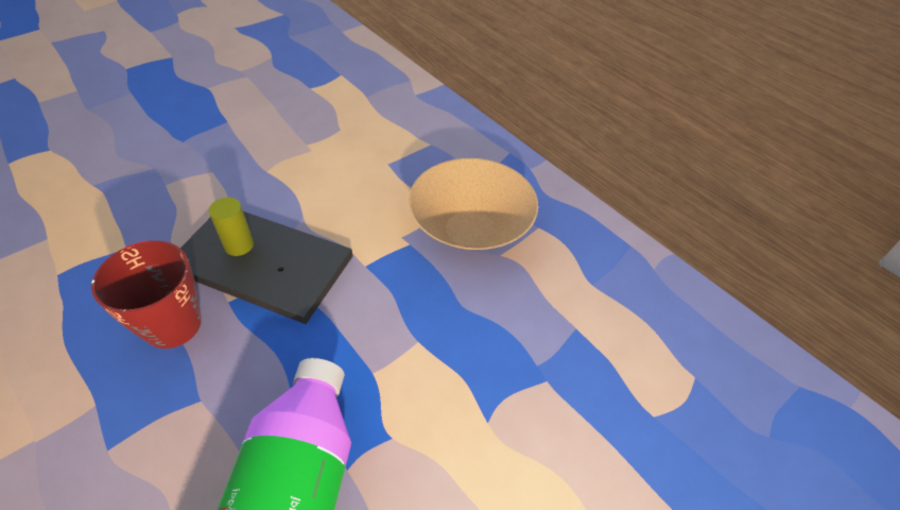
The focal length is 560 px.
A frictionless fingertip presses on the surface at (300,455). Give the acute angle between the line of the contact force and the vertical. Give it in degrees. 22°
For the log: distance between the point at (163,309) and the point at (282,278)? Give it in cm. 9.4 cm
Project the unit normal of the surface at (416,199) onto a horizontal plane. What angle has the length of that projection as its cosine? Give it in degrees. 41°
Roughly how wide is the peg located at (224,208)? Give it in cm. 2.4 cm
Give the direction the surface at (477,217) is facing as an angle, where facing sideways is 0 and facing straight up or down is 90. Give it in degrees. 89°
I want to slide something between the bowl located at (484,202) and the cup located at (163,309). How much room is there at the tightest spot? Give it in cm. 16.7 cm
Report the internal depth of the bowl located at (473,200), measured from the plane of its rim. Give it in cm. 3.4 cm
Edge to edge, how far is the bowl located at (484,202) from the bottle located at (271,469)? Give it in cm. 12.7 cm
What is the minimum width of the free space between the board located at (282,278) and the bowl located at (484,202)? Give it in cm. 5.8 cm
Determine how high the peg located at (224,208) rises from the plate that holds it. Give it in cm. 4.3 cm
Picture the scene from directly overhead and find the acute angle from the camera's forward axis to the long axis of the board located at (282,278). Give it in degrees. 70°
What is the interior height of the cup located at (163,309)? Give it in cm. 5.8 cm
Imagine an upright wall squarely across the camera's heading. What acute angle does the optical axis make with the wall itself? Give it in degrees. 40°
